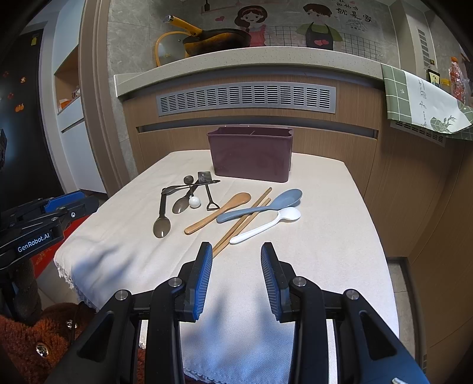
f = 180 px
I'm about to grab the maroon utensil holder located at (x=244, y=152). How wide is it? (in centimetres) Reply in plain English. The real width of the maroon utensil holder located at (x=244, y=152) is roughly 17.8 centimetres.
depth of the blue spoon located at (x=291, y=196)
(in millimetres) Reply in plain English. The blue spoon located at (x=291, y=196) is at a depth of 316 millimetres.
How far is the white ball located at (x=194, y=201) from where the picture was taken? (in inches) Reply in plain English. Looking through the camera, the white ball located at (x=194, y=201) is about 13.0 inches away.
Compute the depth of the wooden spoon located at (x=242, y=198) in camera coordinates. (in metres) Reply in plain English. Seen from the camera, the wooden spoon located at (x=242, y=198) lies at a depth of 0.341 metres.
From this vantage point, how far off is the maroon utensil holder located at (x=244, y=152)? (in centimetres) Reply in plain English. In camera coordinates, the maroon utensil holder located at (x=244, y=152) has a depth of 37.6 centimetres.
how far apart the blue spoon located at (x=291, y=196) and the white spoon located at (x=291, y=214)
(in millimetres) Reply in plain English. As the crow flies, the blue spoon located at (x=291, y=196) to the white spoon located at (x=291, y=214) is 40 millimetres.
